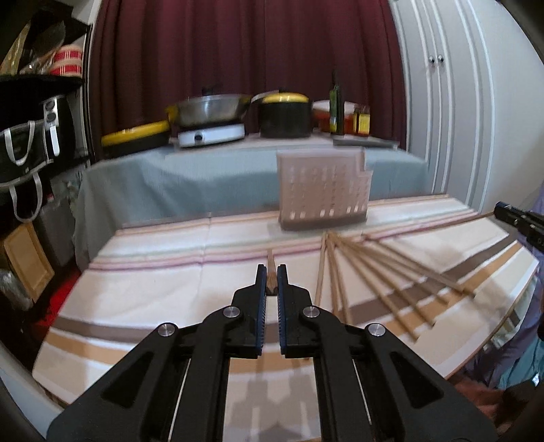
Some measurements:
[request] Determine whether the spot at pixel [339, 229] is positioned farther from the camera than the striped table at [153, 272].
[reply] yes
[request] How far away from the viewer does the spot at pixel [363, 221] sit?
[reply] 41.2cm
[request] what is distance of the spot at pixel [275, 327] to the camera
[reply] 21.0cm
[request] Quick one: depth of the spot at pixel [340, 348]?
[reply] 5.2cm
